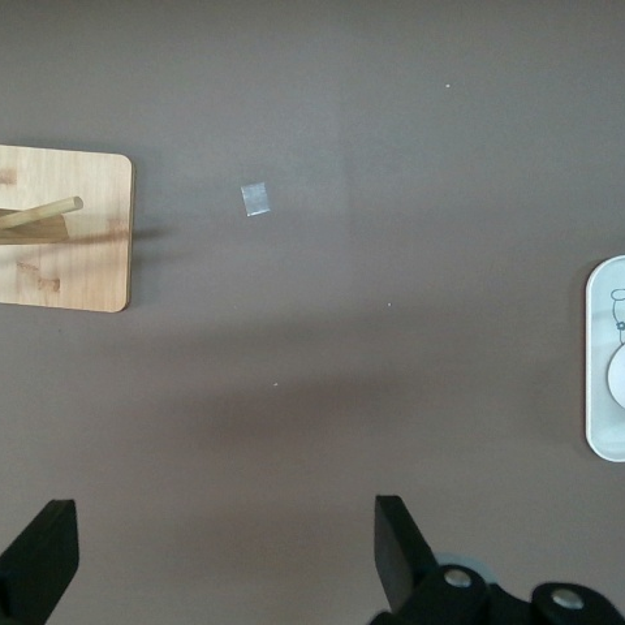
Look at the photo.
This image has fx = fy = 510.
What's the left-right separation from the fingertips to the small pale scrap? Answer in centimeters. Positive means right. 0.3
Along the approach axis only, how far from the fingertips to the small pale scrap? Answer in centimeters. 36.2
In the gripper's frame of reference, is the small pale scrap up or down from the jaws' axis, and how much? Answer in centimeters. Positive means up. 15.5
